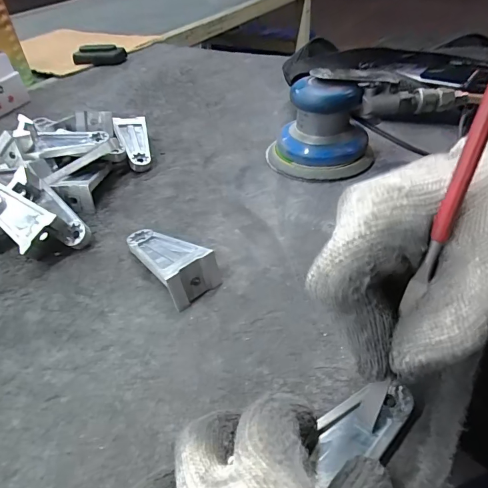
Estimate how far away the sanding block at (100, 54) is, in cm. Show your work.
Edge pixels: (72, 55), (127, 55)
Real span ≈ 11.3 cm
Span in pixels = 127 − 72 = 55 px
Focal length ≈ 390 px
Depth = focal length × real span ÷ span in pixels = 390 × 11.3 ÷ 55 = 80.1 cm
